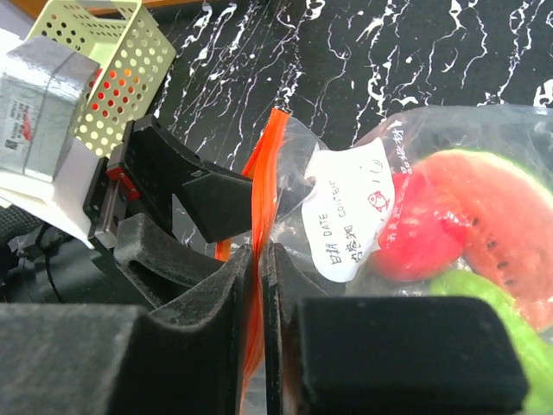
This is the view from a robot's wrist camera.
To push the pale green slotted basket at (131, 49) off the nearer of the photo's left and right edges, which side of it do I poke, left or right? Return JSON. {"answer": "right"}
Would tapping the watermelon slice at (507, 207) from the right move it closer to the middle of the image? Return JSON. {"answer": "yes"}
